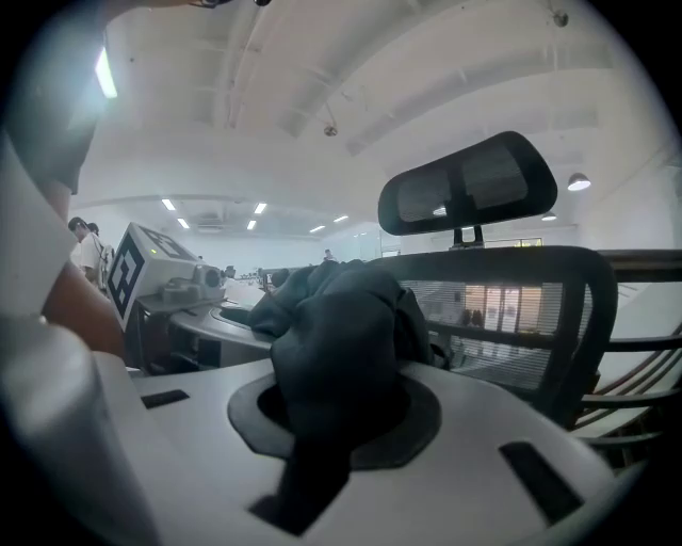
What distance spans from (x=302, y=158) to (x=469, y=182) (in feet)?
11.86

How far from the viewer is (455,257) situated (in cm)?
28.9

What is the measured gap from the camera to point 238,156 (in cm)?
224.8

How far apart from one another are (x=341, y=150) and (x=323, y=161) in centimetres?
54.4

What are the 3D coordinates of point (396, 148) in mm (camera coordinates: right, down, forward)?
(1294, -2822, 3127)

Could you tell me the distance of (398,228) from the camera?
37.8 centimetres

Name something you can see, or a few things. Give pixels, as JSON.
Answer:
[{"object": "bag", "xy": [342, 330]}]

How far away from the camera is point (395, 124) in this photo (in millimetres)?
2444

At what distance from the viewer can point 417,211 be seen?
0.35 metres

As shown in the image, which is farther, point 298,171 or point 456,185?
point 298,171

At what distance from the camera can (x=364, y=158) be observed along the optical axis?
3.57 m

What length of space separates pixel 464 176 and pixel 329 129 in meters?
2.49

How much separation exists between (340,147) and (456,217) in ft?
13.14

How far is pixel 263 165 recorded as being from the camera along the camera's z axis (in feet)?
8.58

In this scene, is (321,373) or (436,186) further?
(436,186)

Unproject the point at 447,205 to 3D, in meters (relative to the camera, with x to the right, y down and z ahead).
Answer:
(0.229, -0.140, 0.299)

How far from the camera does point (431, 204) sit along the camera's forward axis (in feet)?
1.06

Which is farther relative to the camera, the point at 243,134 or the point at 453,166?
the point at 243,134
